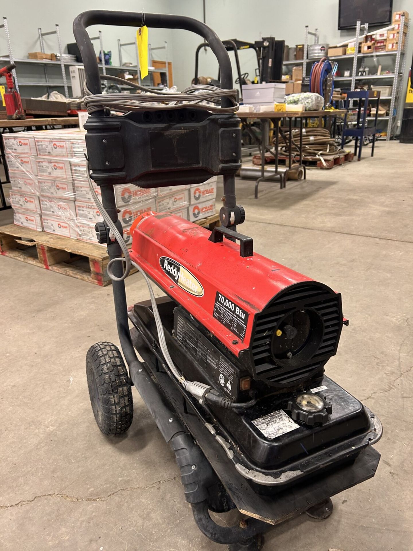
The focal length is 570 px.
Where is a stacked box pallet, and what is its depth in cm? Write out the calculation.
Location: (71, 193)
Edges: (10, 172), (213, 213)
Span in the image = sqrt((213 - 10)**2 + (213 - 172)**2) = 207 px
Real span ~ 108.8 cm
Depth = focal length * real span / span in the image = 570 * 108.8 / 207 = 299.6 cm
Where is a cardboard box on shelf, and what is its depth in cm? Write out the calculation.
Location: (263, 92)
Edges: (242, 95), (284, 89)
Span in the image = sqrt((284 - 242)**2 + (95 - 89)**2) = 42 px
Real span ~ 35.6 cm
Depth = focal length * real span / span in the image = 570 * 35.6 / 42 = 483.1 cm
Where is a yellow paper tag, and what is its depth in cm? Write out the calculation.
Location: (142, 49)
Edges: (141, 27), (143, 78)
Span in the image = sqrt((143 - 141)**2 + (78 - 27)**2) = 51 px
Real span ~ 14.4 cm
Depth = focal length * real span / span in the image = 570 * 14.4 / 51 = 160.9 cm
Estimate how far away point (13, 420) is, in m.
1.943
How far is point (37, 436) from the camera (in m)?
1.879
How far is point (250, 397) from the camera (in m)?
1.459
